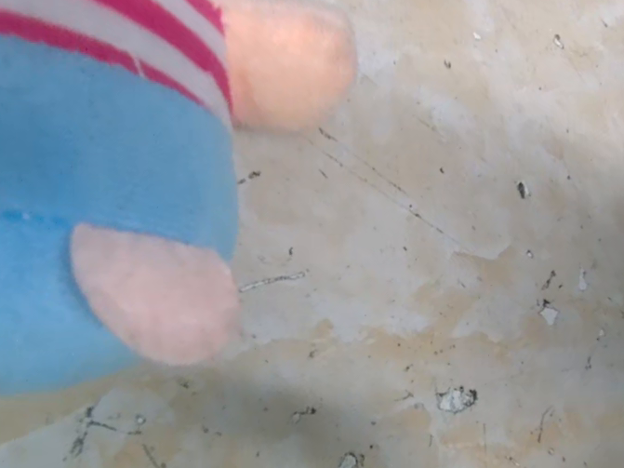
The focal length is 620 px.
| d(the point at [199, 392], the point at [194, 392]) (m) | 0.001 |
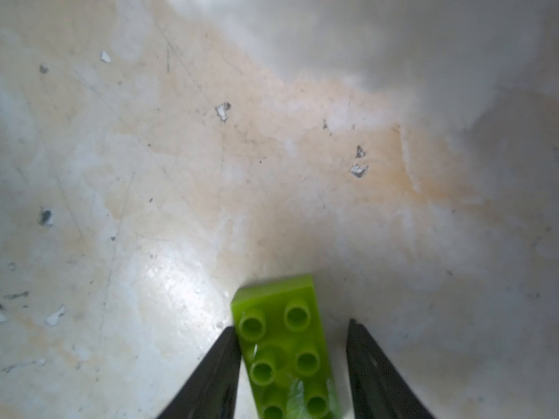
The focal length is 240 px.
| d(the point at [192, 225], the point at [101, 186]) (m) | 0.035 |
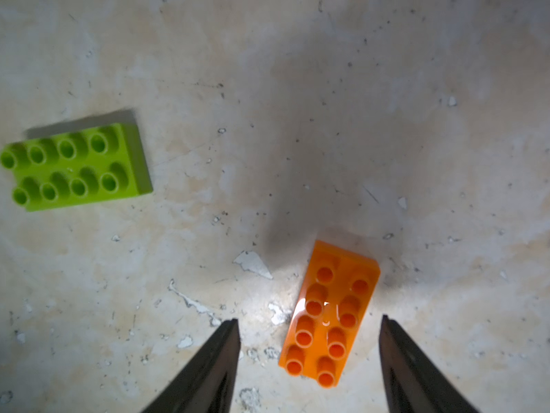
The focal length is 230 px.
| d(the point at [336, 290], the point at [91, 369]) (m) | 0.161 |
